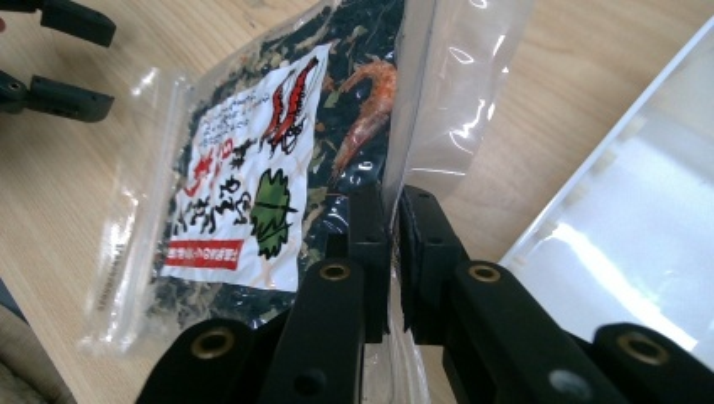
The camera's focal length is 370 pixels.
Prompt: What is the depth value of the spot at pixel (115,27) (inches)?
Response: It's roughly 10 in from the lens.

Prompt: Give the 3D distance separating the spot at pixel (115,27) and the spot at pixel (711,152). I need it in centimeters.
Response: roughly 38 cm

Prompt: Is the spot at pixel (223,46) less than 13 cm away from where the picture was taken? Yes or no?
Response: No.

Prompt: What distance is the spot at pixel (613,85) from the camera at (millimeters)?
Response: About 216 mm.

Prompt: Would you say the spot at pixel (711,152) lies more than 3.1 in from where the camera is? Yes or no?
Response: Yes.

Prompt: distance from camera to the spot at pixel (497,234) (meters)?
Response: About 0.20 m.

